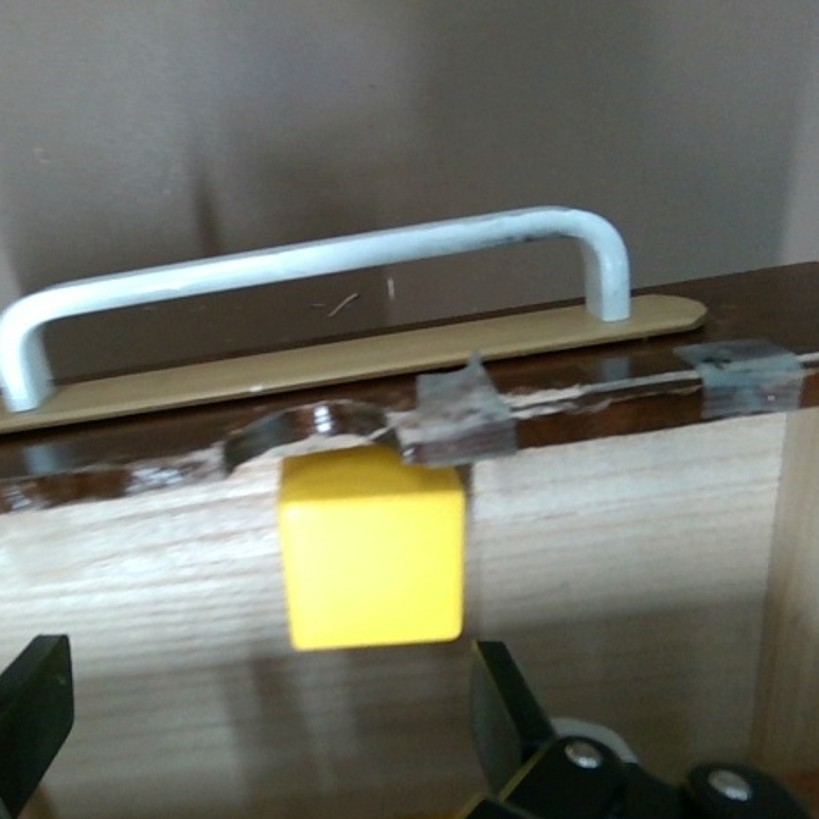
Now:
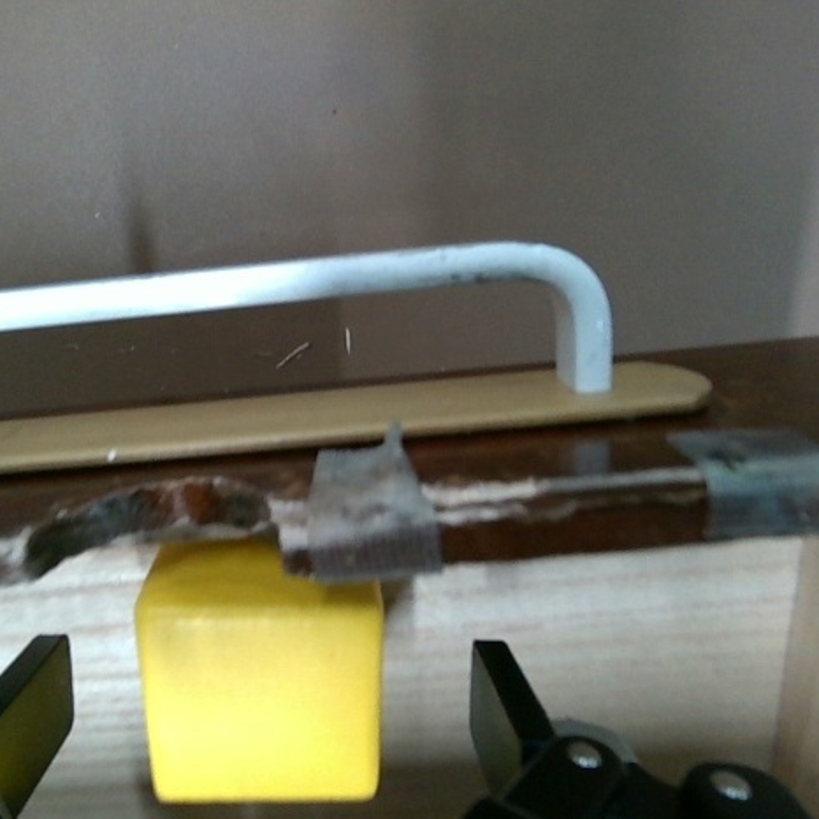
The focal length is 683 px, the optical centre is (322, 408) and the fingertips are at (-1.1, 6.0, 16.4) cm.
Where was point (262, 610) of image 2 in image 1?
[374, 498]
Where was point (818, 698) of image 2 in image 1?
[798, 553]
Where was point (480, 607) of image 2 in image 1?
[526, 500]
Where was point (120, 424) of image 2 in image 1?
[250, 366]
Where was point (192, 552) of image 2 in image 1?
[311, 462]
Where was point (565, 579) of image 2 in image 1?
[595, 471]
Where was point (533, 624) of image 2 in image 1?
[569, 512]
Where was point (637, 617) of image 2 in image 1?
[652, 501]
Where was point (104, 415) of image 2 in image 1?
[231, 361]
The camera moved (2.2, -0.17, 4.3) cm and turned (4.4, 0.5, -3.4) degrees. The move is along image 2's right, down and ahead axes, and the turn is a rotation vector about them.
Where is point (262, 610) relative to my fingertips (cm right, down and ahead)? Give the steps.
Match in image 1: (374, 498)
Lens distortion: small
Without the rotation = (374, 498) rotated by (-4.4, -0.5, 3.4) degrees = (362, 555)
Disparity in x = 362 - 262 = 100 px
Pixels from centre = 362 - 322 = 40 px
Depth = (focal length * move right - pixels from centre * move ahead) / disparity = (683 * 2.2 - 40 * 4.3) / 100 = (1502.6 - 172) / 100 = 1330.6 / 100 = 13.3 cm
Right of the camera = (x - centre x) * depth / focal length = (262 - 322) * 13.3 / 683 = -1.2 cm
Down from the camera = (y - centre y) * depth / focal length = (610 - 408) * 13.3 / 683 = 3.9 cm
From the fingertips = (right, down, depth) - fingertips = (-1.2, 3.9, 13.3) - (-1.1, 6.0, 16.4) = (-0.1, -2.1, -3.1) cm
Would the fingertips close on that exact spot? no
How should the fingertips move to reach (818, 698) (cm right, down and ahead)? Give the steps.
Match in image 1: (798, 553)
Lens distortion: small
Without the rotation = (798, 553) rotated by (-4.4, -0.5, 3.4) degrees = (788, 636)
Disparity in y = 636 - 698 = -62 px
Pixels from centre = 636 - 408 = 228 px
Depth = (focal length * move down - pixels from centre * move ahead) / disparity = (683 * (-0.17) - 228 * 4.3) / (-62) = (-116.11 - 980.4) / (-62) = -1096.51 / (-62) = 17.7 cm
Right of the camera: about 13.0 cm
Down from the camera: about 7.6 cm
From the fingertips = (right, down, depth) - fingertips = (13.0, 7.6, 17.7) - (-1.1, 6.0, 16.4) = (14.1, 1.6, 1.3) cm
Would the fingertips close on that exact spot? no
